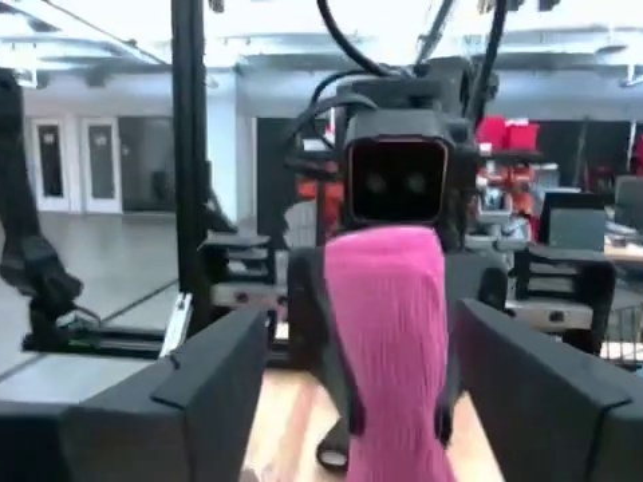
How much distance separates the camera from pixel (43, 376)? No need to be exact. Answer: 2.25 m
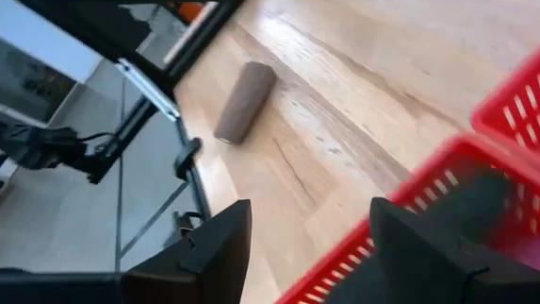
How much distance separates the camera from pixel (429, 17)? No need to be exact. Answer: 0.27 m
